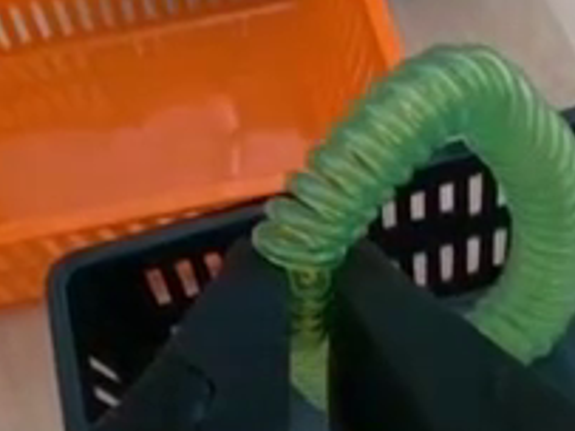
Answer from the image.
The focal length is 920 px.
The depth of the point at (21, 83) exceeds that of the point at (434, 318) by 0.199 m.
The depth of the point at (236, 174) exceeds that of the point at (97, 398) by 0.071 m.
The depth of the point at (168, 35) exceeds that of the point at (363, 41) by 0.065 m.
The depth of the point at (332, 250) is 0.089 m.
